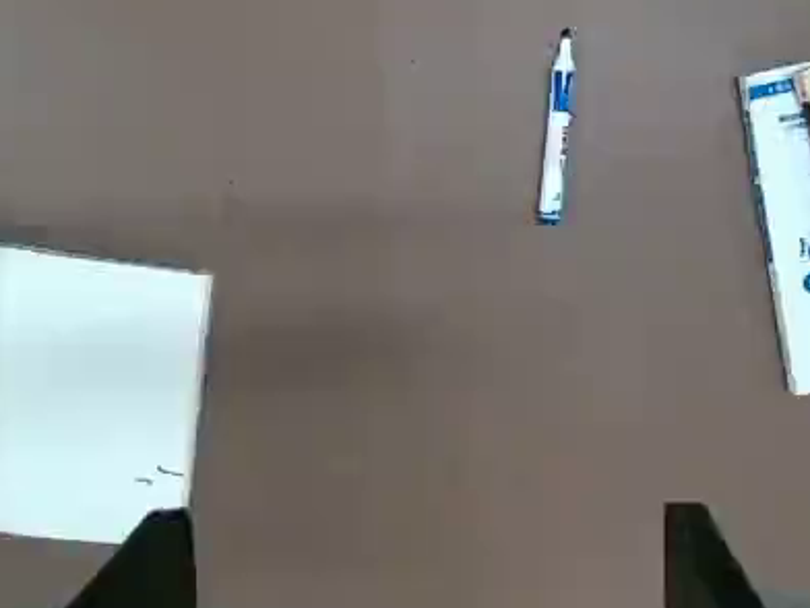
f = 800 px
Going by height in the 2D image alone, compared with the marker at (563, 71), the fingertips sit lower.
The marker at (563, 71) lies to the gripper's right.
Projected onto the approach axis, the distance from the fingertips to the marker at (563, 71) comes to 42 cm.
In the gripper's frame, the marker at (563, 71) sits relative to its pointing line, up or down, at 12 cm up.
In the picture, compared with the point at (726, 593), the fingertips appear higher.
